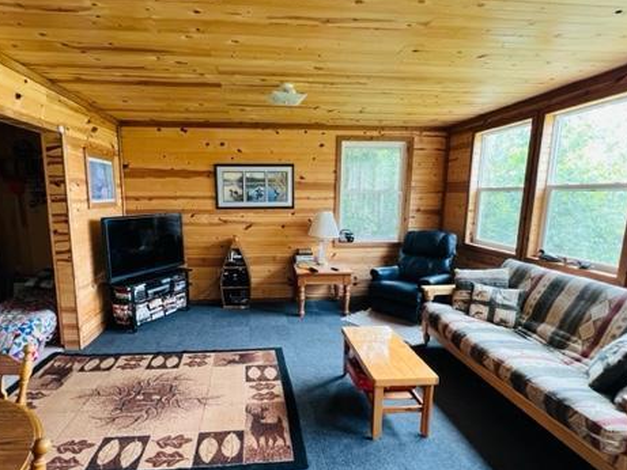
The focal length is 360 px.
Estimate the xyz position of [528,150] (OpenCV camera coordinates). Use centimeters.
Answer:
(206, -81, 372)

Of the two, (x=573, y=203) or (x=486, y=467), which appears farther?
(x=573, y=203)

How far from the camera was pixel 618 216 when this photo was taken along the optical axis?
115 inches

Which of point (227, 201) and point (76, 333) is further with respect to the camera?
point (227, 201)

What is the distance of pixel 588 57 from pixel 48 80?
3.97 metres

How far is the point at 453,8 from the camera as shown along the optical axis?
1949 mm

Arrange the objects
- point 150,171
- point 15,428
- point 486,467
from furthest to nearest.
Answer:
point 150,171
point 486,467
point 15,428

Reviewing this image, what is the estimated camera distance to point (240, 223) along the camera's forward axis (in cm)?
464

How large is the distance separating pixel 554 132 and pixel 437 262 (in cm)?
172

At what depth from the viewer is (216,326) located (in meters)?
3.84

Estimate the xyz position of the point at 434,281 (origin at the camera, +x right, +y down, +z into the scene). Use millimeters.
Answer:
(1291, 525, 3973)

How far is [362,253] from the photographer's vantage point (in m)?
4.97

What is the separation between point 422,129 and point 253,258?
2810 mm

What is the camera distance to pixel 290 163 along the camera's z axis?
15.3 feet

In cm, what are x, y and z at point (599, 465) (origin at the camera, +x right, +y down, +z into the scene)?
(135, 110, 175)

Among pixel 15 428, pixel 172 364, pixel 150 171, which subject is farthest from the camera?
pixel 150 171

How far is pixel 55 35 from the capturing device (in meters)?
2.02

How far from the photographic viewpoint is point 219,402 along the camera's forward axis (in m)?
2.37

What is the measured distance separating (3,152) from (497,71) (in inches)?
202

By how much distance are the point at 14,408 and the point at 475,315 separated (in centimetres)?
319

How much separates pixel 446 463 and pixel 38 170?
4.85m

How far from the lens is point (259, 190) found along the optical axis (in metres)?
4.65

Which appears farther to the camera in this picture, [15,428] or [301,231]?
[301,231]
